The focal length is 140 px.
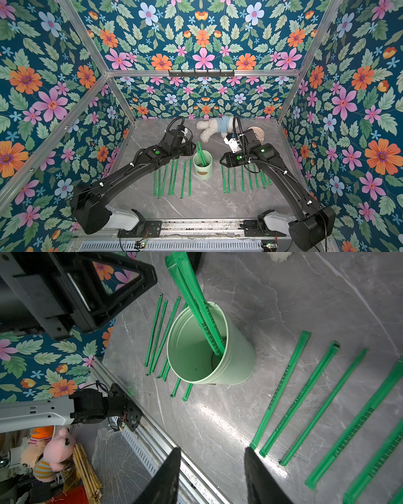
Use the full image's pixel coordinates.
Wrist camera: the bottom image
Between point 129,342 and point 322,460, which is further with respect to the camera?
point 129,342

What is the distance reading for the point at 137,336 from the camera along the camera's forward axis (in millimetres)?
513

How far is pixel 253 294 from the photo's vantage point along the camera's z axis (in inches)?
12.46

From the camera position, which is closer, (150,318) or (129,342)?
(150,318)

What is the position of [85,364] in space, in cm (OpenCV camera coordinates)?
(-56.9, -4.4, 65.9)

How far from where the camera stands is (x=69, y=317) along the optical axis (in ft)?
0.423

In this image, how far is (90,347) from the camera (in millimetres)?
643

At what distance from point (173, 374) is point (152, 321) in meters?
0.200

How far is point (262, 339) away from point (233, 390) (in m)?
0.119

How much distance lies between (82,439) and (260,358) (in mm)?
833

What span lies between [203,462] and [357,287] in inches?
17.24

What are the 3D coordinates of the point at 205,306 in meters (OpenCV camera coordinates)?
(-0.003, -0.080, 0.178)

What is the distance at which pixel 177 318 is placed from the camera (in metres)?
0.213

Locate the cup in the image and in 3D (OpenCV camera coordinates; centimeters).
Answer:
(237, 360), at (4.4, -1.9, 21.1)

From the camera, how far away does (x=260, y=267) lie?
1.031 feet

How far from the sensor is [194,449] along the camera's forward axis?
360 millimetres

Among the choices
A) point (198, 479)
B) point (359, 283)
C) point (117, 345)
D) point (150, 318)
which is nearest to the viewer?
point (359, 283)

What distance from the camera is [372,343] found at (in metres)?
0.219
